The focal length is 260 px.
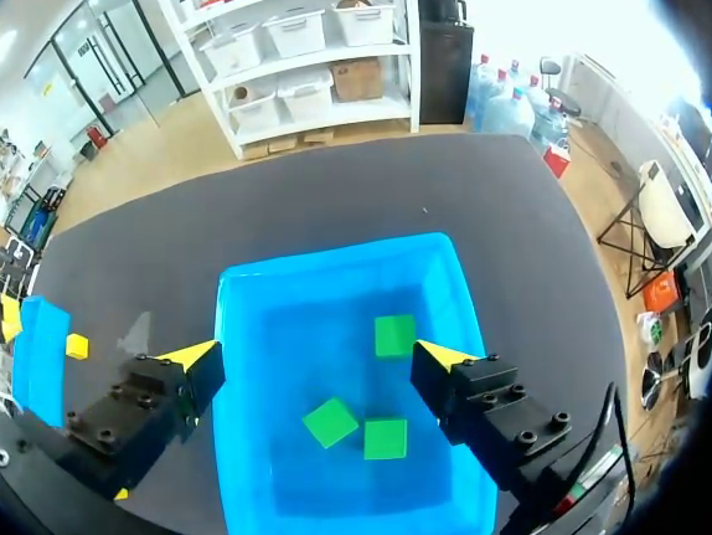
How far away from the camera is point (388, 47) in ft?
3.045

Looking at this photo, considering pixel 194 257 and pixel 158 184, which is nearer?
pixel 194 257

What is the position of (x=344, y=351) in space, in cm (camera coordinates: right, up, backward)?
(-0.9, -7.0, -21.0)

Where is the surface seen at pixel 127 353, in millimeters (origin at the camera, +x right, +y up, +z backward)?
(-282, -115, -223)

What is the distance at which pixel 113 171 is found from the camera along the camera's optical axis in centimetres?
179.8

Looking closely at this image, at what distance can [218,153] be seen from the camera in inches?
61.38

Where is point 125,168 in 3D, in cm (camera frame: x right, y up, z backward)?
(-232.2, 99.9, -175.6)

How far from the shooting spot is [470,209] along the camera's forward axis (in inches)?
10.52

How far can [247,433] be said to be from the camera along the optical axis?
0.517ft

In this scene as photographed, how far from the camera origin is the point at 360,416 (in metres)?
0.185

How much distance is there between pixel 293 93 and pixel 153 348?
1.343m

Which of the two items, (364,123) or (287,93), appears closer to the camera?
(287,93)

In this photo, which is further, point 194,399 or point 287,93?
point 287,93

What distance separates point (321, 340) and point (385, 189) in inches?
7.07

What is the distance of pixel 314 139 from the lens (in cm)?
139.9

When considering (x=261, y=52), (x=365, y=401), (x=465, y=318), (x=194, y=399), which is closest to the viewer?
(x=194, y=399)

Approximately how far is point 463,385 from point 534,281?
8.08 inches

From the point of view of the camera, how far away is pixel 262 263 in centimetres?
17.6

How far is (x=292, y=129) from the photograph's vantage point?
1.316m

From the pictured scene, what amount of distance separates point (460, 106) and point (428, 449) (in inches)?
66.14

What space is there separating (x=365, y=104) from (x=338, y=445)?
1.585 m

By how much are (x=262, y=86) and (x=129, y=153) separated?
2.216 meters

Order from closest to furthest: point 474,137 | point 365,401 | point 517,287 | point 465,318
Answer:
point 465,318, point 365,401, point 517,287, point 474,137
